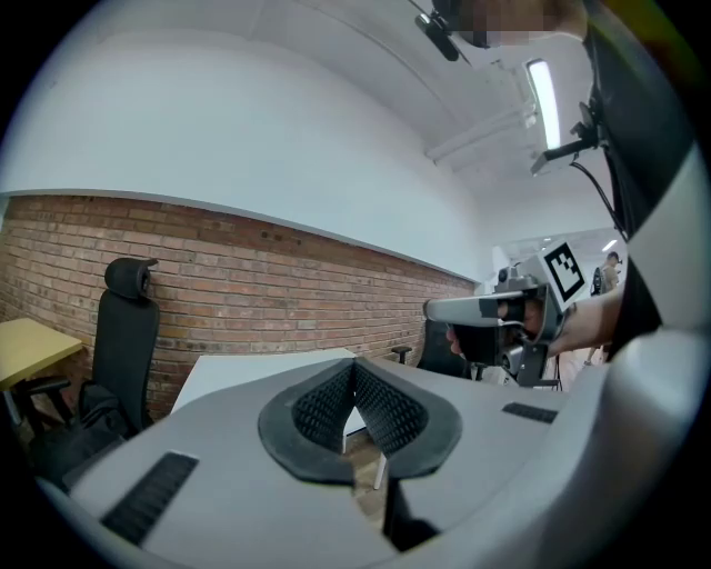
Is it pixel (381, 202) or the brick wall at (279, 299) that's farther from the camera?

Pixel (381, 202).

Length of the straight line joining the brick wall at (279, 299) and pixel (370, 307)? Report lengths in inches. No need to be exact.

Around 24 inches.

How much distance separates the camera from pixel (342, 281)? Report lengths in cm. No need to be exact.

Around 104 centimetres.

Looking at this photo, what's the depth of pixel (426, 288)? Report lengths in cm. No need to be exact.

Around 161 centimetres.

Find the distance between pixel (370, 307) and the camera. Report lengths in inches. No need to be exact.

Around 46 inches.

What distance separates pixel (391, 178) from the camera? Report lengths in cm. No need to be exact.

Around 117 centimetres.

